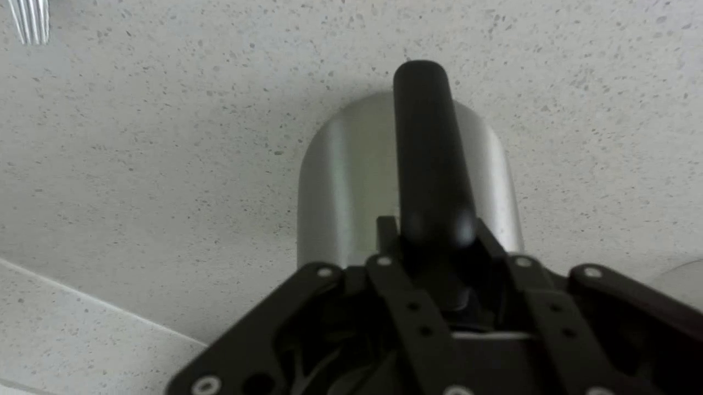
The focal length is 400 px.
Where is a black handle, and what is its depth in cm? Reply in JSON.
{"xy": [438, 212], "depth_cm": 14.1}
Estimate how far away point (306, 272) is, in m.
0.119
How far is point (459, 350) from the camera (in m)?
0.080
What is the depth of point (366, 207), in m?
0.197
